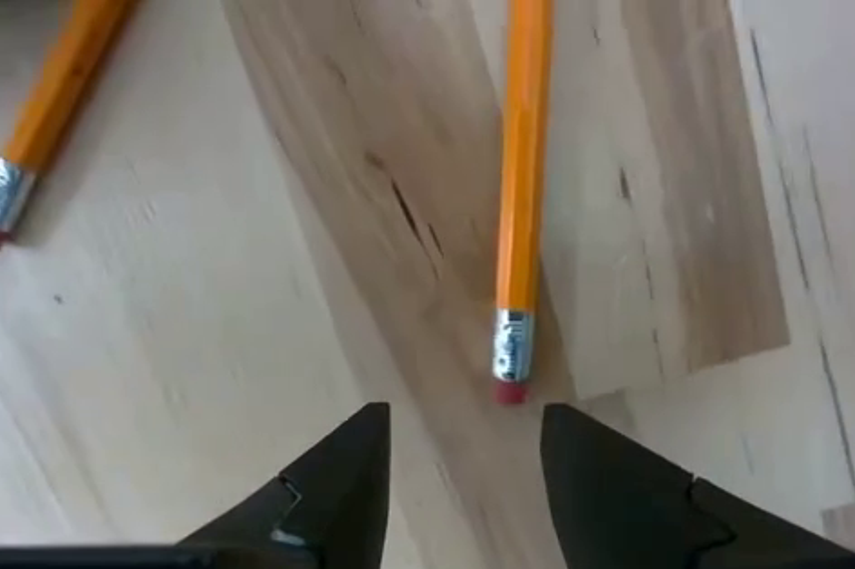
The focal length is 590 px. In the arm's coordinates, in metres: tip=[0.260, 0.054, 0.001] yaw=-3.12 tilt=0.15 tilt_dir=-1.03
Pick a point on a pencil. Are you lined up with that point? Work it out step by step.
Pencil: at (8, 200)
Where the gripper would land: (477, 403)
Offset right in the image ~ -0.095 m
Offset up in the image ~ 0.044 m
Image right, in the arm's axes = (cos(yaw), sin(yaw)) = (cos(-3.12), sin(-3.12)) = (-1.000, -0.022)
Image up, in the arm's axes = (-sin(yaw), cos(yaw)) = (0.022, -1.000)
Move = offset right * image right + offset up * image up = -0.095 * (-1.000, -0.022) + 0.044 * (0.022, -1.000) = (0.096, -0.042) m
New position = tip + move = (0.260, 0.054) + (0.096, -0.042) = (0.356, 0.012) m
Distance to move = sqrt(0.096**2 + (-0.042)**2) = 0.105 m
Lined up (within 0.02 m)? 0.105 >= 0.02, so no
